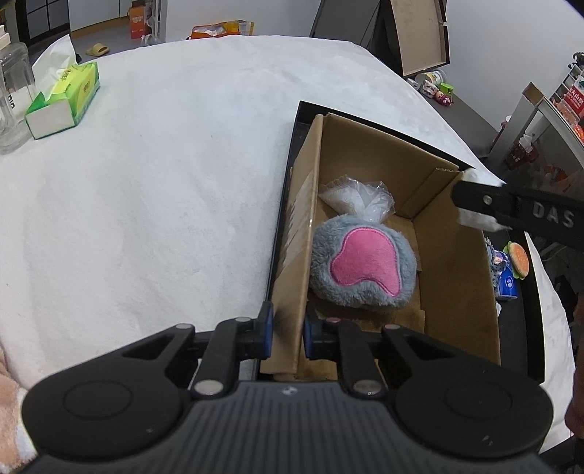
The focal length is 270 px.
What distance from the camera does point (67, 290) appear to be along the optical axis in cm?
18.4

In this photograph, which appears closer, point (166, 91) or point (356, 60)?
point (166, 91)

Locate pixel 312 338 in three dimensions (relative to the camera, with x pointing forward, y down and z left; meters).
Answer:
(0.097, 0.036, -0.009)

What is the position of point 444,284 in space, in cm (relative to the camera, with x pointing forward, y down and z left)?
(22.0, 3.9, -14.6)

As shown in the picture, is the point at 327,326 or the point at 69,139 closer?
the point at 327,326

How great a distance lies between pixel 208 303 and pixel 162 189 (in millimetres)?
133

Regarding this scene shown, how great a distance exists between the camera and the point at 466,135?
587 mm

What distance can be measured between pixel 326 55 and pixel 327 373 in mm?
645

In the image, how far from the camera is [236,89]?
382mm

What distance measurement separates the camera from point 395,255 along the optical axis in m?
0.18

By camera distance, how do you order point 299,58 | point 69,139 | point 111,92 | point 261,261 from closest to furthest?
point 261,261
point 69,139
point 111,92
point 299,58

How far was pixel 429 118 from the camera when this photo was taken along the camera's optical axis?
483 mm

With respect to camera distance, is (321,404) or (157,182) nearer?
(321,404)

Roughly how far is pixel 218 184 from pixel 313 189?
15.0 centimetres

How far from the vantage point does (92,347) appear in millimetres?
169

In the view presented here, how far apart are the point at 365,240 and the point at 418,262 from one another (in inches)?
4.82

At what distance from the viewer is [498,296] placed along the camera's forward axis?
278 millimetres

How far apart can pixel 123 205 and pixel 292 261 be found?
0.644ft

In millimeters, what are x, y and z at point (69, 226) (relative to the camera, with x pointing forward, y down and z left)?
(213, -16, 226)

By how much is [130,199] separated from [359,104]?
411mm

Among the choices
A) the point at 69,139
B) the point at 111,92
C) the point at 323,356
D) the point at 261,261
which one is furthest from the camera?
the point at 111,92

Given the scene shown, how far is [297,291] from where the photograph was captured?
0.14 m

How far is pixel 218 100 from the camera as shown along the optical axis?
0.36 m
